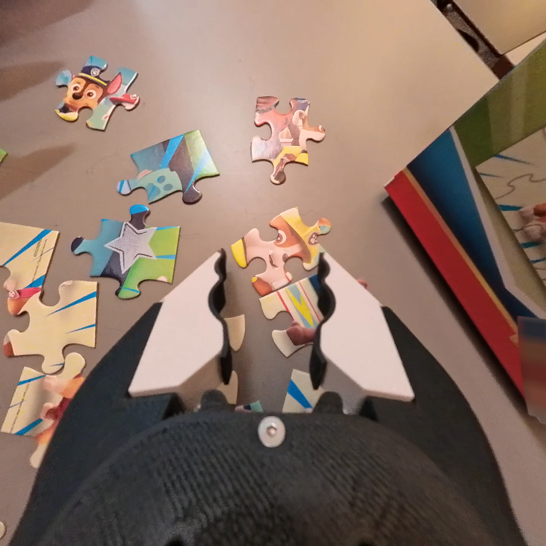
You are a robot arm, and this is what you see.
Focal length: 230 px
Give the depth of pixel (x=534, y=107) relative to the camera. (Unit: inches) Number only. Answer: 3.7
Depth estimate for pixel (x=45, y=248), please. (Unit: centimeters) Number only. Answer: 16.4
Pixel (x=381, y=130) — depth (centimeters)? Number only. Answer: 18.6
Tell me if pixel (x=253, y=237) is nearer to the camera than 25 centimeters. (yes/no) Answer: Yes
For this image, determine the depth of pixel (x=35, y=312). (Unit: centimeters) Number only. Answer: 15.6
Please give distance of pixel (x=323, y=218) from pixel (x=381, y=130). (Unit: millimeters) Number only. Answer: 91
